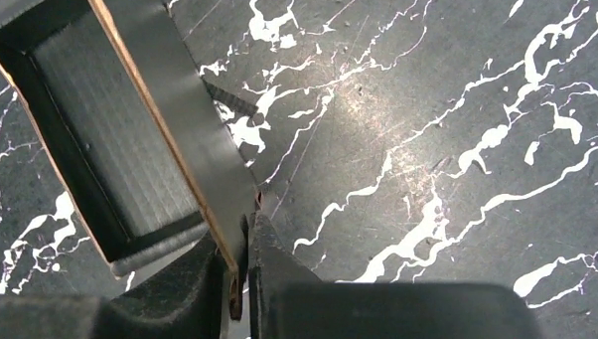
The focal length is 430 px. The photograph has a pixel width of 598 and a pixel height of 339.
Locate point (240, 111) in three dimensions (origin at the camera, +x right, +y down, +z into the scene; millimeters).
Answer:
(-30, -29, 216)

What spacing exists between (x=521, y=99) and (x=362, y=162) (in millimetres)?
80

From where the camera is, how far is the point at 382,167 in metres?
0.22

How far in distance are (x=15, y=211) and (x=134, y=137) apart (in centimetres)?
8.2

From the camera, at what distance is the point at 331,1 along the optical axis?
210 millimetres

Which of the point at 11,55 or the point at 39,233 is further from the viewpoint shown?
the point at 39,233

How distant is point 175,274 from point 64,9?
178 millimetres

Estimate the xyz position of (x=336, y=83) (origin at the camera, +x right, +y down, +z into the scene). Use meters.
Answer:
(0.018, -0.042, 0.214)

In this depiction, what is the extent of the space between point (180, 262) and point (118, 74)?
14.8 cm

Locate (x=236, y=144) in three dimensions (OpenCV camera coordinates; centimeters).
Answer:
(-3.2, -1.3, 21.7)

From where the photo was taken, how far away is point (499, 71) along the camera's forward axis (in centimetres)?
21.3

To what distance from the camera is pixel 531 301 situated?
225mm

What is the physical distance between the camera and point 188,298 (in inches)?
2.93

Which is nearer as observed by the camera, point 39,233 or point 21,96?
point 21,96

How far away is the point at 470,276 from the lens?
22.4cm

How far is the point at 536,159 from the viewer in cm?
21.7

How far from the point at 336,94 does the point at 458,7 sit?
70mm

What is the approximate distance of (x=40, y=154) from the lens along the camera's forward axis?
8.65 inches

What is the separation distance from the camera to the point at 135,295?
0.07 m

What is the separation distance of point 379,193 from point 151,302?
0.535ft
